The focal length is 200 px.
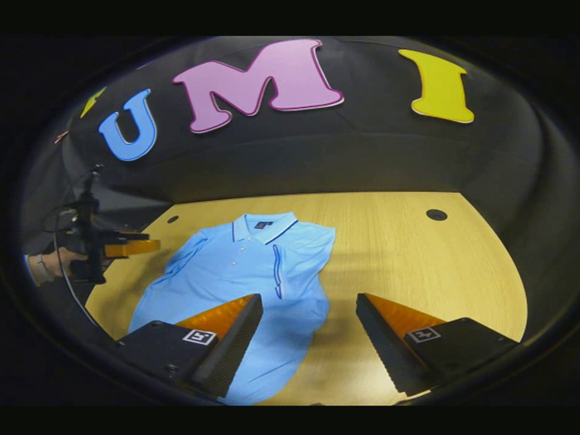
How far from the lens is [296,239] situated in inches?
16.87

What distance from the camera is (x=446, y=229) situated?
13.25 inches

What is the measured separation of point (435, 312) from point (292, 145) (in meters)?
0.510

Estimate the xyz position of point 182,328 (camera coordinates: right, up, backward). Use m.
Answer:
(-0.056, -0.062, -0.072)

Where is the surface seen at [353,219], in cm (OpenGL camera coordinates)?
(15.2, -0.5, -44.8)

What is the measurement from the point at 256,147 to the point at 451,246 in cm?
54.3

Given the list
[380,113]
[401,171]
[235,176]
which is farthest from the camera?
[235,176]

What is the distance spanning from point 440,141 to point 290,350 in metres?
0.593

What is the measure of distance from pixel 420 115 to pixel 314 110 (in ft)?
0.817

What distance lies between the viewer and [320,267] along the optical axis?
349 mm

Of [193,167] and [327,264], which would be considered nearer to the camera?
[327,264]

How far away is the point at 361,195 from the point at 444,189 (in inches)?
10.86

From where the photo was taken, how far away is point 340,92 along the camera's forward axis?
1.058ft

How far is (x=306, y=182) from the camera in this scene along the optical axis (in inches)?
22.07

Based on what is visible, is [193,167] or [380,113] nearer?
[380,113]

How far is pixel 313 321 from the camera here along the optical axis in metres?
0.261

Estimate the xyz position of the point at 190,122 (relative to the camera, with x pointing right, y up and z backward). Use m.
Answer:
(-0.282, 0.296, -0.427)

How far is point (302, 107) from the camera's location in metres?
0.367

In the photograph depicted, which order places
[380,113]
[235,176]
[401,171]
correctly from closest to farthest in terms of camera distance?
[380,113] < [401,171] < [235,176]

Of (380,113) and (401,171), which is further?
(401,171)

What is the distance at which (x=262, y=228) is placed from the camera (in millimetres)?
489

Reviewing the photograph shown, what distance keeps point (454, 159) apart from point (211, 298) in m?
0.701

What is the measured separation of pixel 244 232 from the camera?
484 mm
